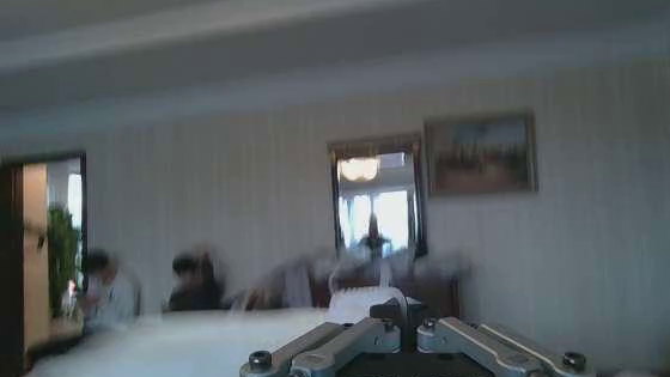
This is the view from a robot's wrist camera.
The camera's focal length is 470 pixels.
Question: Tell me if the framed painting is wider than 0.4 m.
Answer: yes

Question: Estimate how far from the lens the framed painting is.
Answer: 3.51 m

